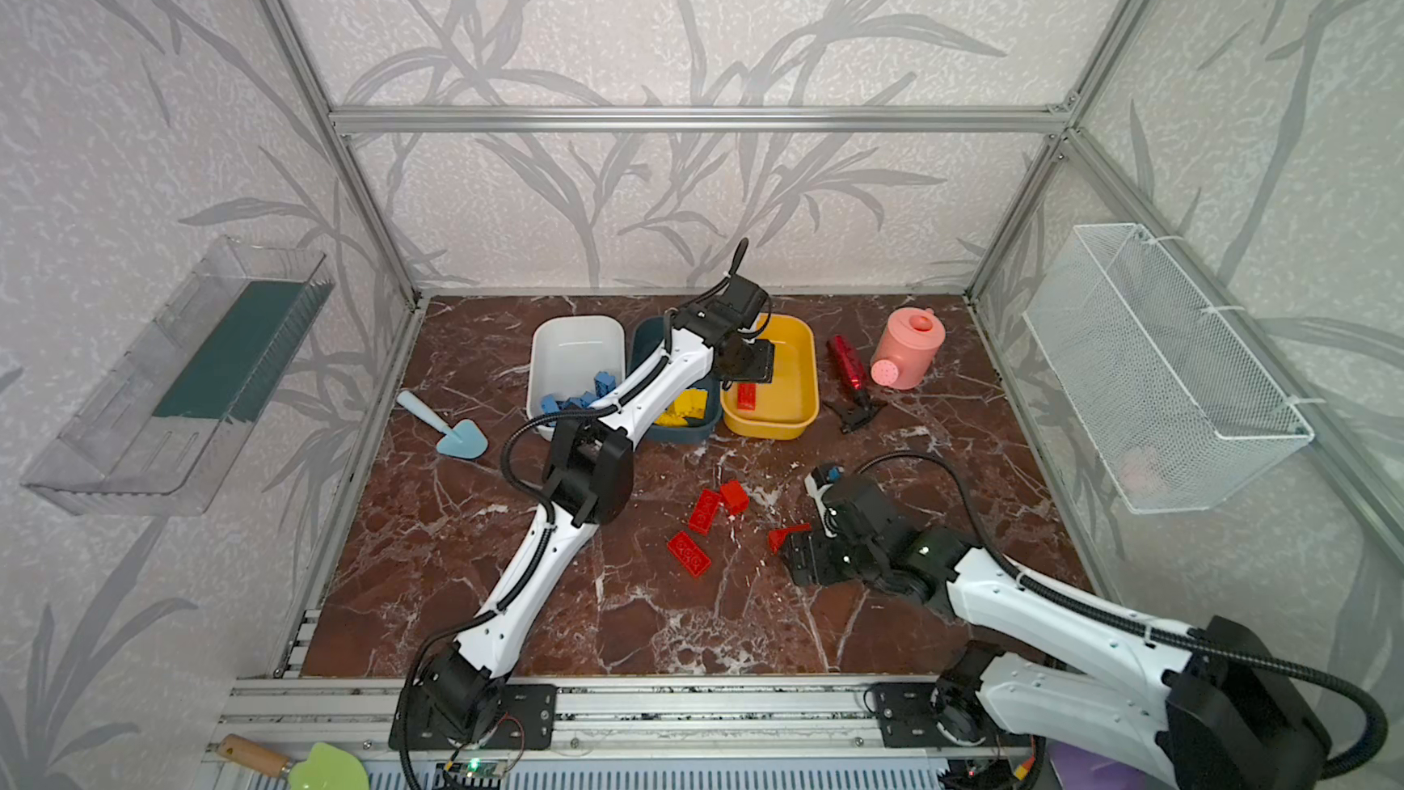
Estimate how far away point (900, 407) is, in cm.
105.2
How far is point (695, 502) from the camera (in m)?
0.932
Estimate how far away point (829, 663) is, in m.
0.793
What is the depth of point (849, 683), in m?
0.791
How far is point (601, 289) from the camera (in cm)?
126.9
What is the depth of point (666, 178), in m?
1.075
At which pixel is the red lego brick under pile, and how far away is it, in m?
(696, 562), 0.863 m
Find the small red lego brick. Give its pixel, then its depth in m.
(735, 499), 0.919 m
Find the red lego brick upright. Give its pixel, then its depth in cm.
(708, 503), 91.8 cm
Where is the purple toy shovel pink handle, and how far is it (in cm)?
(1092, 781), 70.1 cm
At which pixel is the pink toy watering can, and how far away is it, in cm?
(911, 339), 100.2 cm
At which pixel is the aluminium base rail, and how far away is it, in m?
(622, 745), 0.741 m
